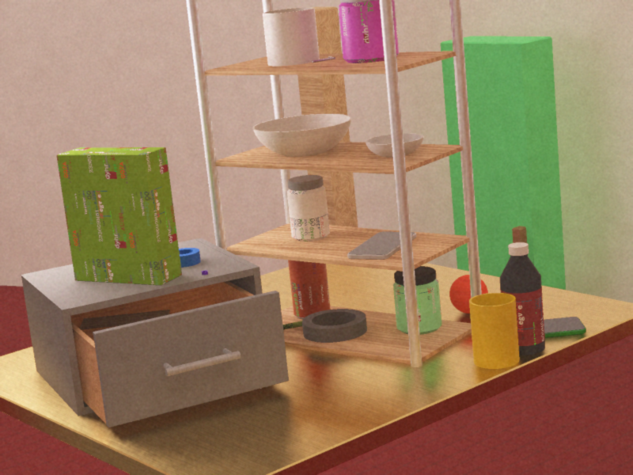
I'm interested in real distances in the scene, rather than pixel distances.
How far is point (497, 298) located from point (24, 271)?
376.6cm

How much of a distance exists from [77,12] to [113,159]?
318.9 cm

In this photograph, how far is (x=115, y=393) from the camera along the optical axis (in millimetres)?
1860

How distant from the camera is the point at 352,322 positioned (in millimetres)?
2169

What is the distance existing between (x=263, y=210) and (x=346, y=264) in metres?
2.834

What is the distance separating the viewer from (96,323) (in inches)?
80.09

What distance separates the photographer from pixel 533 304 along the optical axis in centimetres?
200.7

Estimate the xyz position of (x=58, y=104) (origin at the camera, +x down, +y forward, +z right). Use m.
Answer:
(-0.528, 5.170, -1.024)

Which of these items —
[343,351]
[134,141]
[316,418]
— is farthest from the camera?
[134,141]

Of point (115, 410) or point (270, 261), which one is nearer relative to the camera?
point (115, 410)

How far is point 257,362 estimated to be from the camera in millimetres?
1951

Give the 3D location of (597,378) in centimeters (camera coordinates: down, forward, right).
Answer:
(41.2, 380.9, 82.1)

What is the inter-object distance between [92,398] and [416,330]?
19.66 inches

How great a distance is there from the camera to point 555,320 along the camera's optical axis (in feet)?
7.046

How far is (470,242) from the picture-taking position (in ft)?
6.990

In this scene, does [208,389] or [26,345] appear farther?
[26,345]

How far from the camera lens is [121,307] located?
6.950 feet
